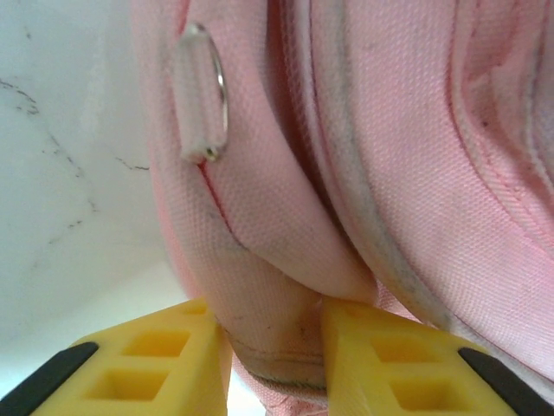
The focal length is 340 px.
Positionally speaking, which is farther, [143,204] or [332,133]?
[143,204]

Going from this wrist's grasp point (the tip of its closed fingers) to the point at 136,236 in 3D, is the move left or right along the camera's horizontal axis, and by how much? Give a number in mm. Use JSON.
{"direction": "left", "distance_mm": 43}

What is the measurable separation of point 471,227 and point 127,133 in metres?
0.093

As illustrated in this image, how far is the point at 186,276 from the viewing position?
10.4cm

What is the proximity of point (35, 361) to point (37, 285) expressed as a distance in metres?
0.021

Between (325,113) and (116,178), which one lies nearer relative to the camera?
(325,113)

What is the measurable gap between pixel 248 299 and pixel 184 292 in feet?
0.141

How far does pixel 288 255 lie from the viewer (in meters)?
0.069

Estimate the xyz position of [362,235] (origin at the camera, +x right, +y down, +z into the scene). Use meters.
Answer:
(0.019, 0.006, 0.074)

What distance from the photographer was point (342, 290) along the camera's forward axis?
0.259 feet

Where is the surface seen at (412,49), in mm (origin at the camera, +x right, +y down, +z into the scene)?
(27, -31, 65)

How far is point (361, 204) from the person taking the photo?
7.1 centimetres

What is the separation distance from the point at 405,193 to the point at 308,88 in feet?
0.097

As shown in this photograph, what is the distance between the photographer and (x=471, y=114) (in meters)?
0.070

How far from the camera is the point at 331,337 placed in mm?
76

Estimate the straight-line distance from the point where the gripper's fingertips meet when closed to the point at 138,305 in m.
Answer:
0.044

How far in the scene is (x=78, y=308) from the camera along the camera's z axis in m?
0.095

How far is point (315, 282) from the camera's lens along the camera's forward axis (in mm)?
75

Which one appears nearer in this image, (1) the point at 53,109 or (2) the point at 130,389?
(2) the point at 130,389

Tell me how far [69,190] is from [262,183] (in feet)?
0.200

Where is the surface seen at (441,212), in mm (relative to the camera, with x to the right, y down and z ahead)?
(36, 1, 72)

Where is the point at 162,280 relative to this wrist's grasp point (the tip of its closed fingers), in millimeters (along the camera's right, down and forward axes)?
(-36, -7, 10)

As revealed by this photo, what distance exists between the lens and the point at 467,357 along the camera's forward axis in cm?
6.1

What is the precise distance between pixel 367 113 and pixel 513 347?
0.228 ft
